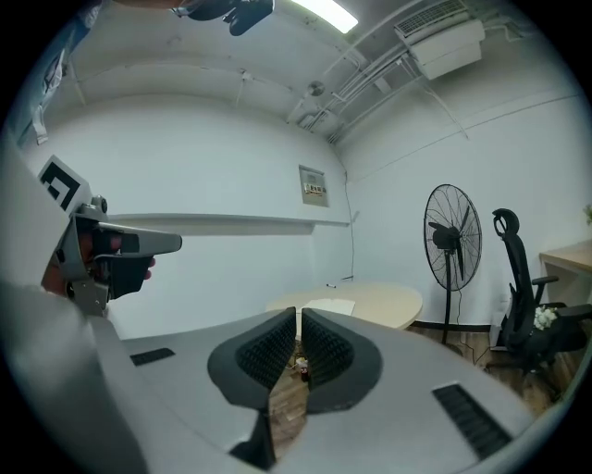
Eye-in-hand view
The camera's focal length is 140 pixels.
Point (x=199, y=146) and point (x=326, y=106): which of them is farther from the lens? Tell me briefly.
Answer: Point (x=326, y=106) is further.
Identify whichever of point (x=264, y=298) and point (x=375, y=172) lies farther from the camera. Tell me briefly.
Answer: I'd go with point (x=375, y=172).
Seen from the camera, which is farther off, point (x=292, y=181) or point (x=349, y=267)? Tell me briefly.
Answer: Point (x=349, y=267), by depth.
